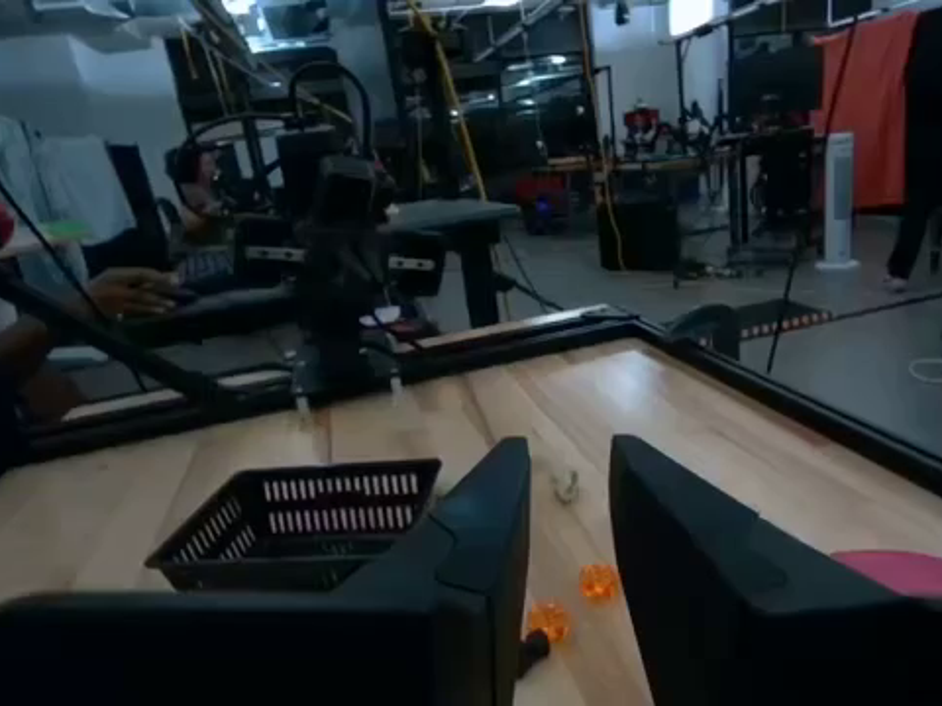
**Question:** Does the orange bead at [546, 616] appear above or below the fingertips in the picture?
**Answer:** below

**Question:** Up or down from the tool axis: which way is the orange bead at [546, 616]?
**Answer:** down

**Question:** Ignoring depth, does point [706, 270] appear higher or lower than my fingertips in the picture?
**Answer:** higher

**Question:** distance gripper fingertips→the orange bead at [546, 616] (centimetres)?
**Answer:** 26.7 centimetres

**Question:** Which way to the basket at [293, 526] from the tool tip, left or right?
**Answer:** left

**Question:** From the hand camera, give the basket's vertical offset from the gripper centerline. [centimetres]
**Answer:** down: 21.9 centimetres

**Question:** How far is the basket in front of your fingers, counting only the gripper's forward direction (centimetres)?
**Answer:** 28.9 centimetres

